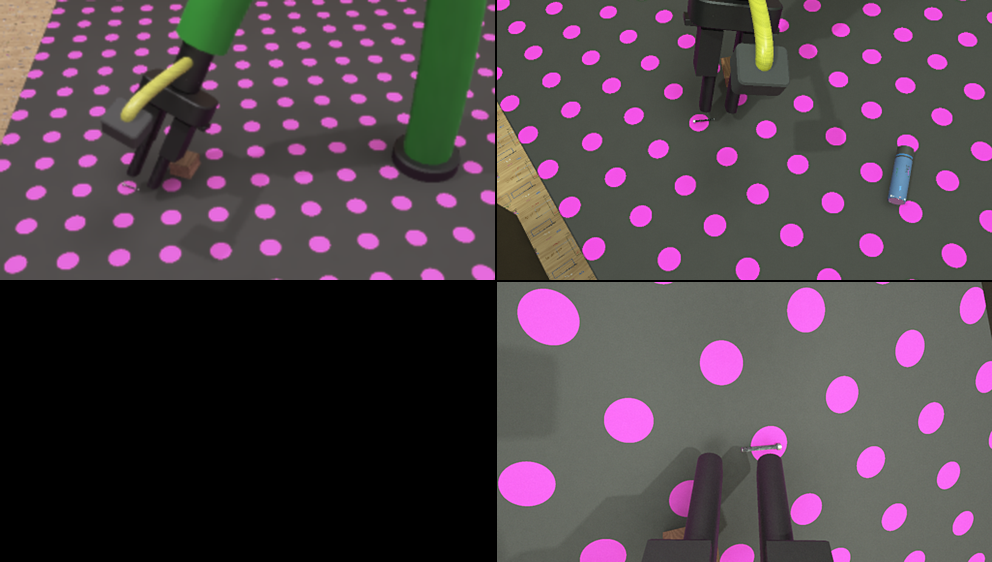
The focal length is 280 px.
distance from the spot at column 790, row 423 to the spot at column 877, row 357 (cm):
7
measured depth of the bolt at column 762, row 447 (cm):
17
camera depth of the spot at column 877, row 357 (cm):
19
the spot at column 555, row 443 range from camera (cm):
14
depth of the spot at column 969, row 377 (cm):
21
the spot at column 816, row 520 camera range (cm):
20
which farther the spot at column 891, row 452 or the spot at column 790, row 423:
spot at column 891, row 452
